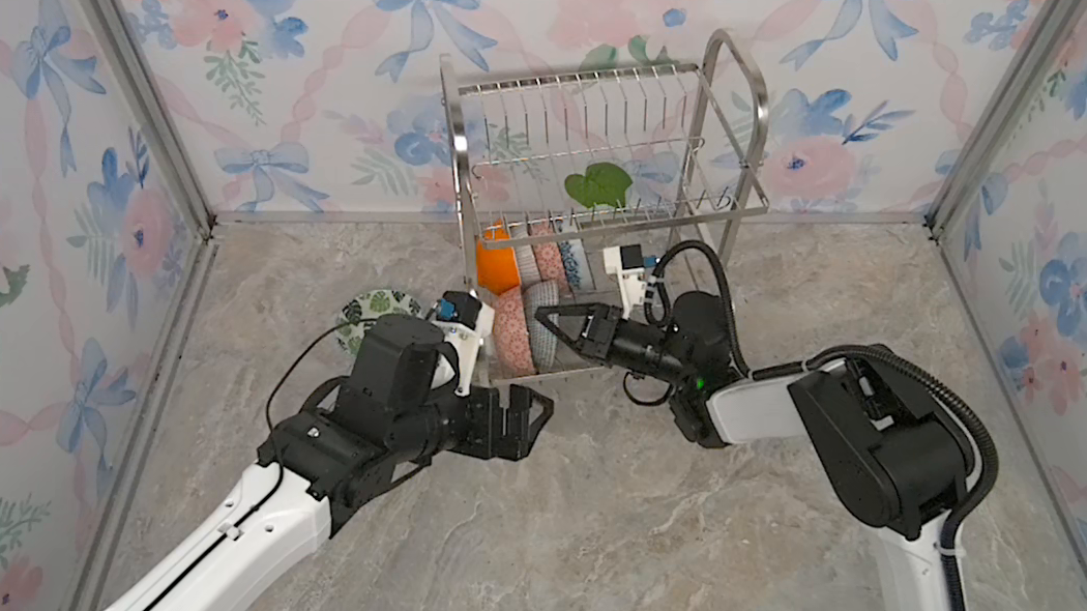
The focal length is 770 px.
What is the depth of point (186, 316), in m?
1.138
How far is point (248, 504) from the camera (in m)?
0.513
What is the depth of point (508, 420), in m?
0.697
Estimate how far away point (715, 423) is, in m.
0.801
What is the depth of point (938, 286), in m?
1.152
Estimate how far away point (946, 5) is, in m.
0.997
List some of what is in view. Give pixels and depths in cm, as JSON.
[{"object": "white bowl orange outside", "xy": [499, 273], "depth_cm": 100.9}, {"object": "green leaf pattern bowl", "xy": [355, 312], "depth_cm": 106.0}, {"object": "green leaf-shaped dish", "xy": [601, 183], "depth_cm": 88.2}]
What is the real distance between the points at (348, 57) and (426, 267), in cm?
31.9
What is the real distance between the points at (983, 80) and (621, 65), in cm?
50.5
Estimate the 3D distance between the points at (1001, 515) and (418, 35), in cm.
94.4
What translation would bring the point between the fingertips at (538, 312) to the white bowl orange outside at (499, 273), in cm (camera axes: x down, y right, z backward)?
-4.9, -5.0, -7.5
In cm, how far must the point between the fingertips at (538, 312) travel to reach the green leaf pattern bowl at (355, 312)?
27.9
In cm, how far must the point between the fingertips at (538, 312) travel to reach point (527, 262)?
9.5
